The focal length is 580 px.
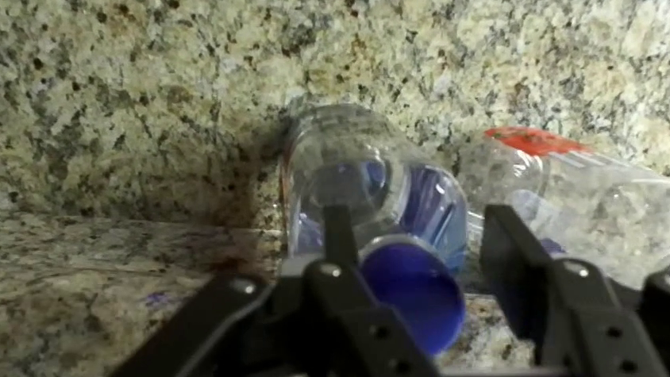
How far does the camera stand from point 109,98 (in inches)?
12.06

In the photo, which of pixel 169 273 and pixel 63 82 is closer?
pixel 169 273

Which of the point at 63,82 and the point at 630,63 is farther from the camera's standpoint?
the point at 630,63

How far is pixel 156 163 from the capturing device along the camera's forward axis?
0.319m

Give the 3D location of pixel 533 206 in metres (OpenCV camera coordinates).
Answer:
(0.088, 0.008, 0.260)

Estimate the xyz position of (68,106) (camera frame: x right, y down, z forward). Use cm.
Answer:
(-14.2, -4.3, 30.5)

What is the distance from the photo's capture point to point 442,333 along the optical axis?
0.164m

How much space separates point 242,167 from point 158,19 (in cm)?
8.9

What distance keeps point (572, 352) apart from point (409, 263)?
0.226 ft

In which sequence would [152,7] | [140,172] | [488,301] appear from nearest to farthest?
[488,301] → [152,7] → [140,172]

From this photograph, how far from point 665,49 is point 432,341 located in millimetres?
264

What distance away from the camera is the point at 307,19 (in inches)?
12.08

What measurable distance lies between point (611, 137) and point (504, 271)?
23.2 cm

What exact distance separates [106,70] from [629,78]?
0.290 metres

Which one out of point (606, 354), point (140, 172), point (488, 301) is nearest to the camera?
point (606, 354)

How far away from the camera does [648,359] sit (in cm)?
9.3

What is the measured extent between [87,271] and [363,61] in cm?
17.6

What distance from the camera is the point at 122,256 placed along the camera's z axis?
0.280 m

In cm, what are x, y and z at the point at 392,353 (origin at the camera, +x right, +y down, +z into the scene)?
(0.9, 2.6, 9.3)

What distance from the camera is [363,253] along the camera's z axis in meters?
0.172

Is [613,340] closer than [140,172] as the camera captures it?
Yes

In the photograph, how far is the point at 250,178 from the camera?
328 mm

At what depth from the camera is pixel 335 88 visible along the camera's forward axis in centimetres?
31.9
